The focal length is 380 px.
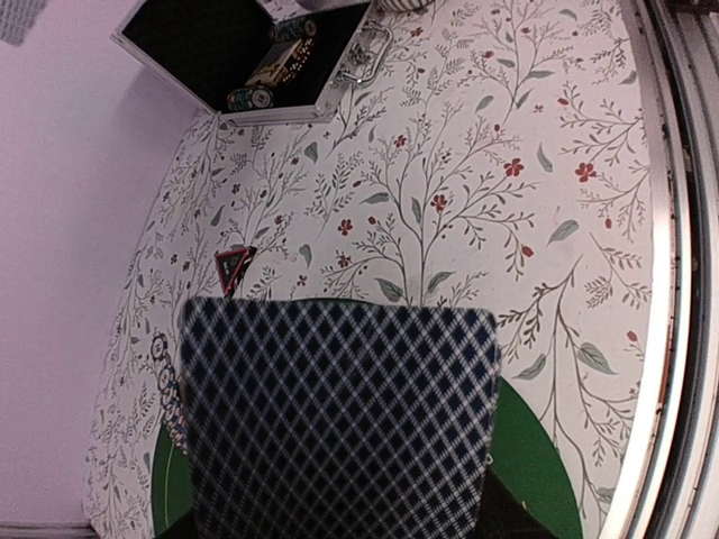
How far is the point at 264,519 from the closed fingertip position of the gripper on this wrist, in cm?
4.4

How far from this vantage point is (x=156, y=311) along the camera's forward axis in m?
0.498

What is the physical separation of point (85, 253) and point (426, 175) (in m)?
0.533

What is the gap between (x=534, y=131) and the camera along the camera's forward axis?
11.97 inches

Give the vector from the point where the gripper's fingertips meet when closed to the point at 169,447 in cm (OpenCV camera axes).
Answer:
(-23.2, 17.5, 30.6)

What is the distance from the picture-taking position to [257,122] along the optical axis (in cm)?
50.6

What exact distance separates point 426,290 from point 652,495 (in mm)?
246

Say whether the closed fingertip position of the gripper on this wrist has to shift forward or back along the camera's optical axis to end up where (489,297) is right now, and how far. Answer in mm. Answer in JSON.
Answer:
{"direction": "forward", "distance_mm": 188}

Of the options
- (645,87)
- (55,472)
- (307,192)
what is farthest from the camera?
(55,472)

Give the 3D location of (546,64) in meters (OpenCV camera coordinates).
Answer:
(0.191, -0.201, 0.317)

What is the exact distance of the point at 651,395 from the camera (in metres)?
0.201

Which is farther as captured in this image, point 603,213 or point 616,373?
point 603,213

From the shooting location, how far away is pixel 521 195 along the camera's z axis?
0.293 m

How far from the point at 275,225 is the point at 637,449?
1.327 ft

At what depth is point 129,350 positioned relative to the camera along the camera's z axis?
50.8 cm

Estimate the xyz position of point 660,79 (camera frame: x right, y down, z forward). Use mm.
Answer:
(294, -180, 260)

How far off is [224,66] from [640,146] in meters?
0.550

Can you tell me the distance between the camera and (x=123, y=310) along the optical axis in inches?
21.86

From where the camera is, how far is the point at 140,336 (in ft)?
1.648

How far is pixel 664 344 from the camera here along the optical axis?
0.211 m

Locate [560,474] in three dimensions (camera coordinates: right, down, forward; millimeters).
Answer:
(139, 143, 210)

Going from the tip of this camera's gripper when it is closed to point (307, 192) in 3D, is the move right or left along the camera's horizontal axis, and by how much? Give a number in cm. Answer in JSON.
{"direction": "left", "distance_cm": 5.5}

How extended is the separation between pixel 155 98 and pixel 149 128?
0.059 meters

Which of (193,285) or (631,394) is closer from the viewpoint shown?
(631,394)

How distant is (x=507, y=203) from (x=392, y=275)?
115 mm

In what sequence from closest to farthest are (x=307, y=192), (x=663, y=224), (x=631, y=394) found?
(x=631, y=394) < (x=663, y=224) < (x=307, y=192)

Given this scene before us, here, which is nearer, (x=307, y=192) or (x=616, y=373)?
(x=616, y=373)
